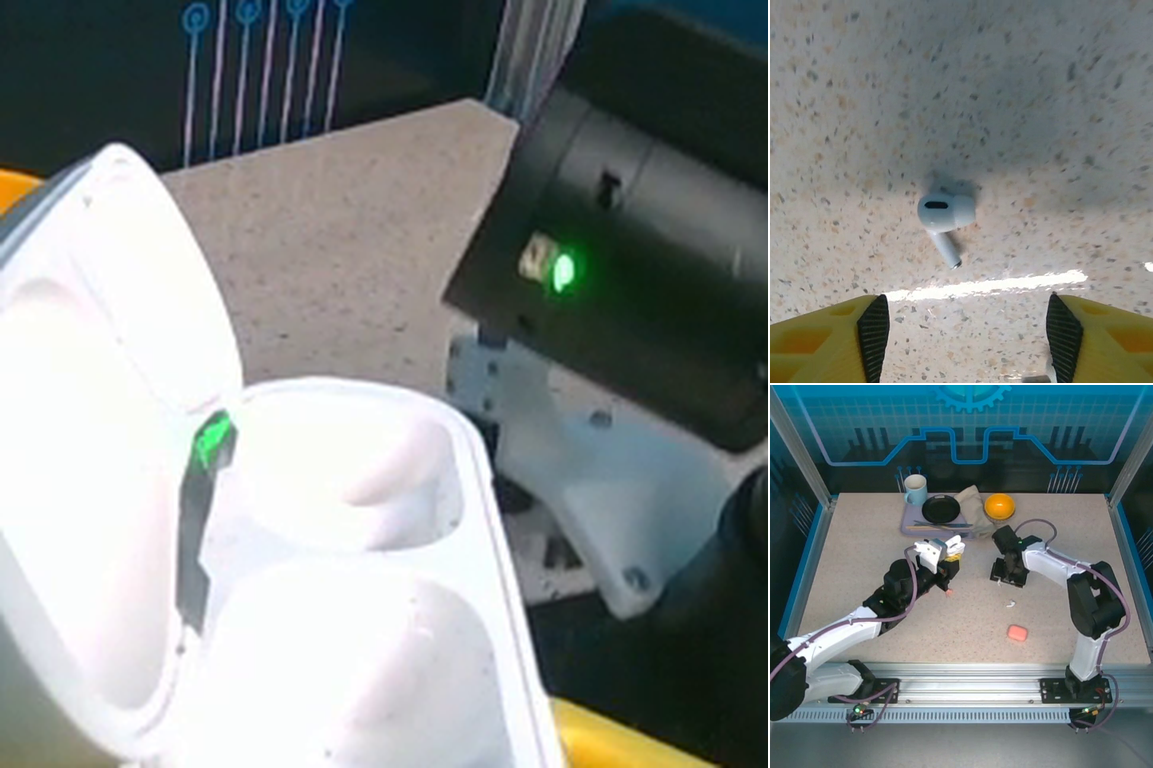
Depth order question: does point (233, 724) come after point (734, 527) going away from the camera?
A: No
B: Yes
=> A
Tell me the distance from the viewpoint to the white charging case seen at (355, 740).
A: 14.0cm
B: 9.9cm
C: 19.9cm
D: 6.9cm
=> D
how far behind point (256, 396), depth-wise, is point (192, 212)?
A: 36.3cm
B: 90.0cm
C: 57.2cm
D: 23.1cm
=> C
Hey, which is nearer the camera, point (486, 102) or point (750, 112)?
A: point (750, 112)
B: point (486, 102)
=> A
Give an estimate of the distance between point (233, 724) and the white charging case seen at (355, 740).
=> 0.7cm
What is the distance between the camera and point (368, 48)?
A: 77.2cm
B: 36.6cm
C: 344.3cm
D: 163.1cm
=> A
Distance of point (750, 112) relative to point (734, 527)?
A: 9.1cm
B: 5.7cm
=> A
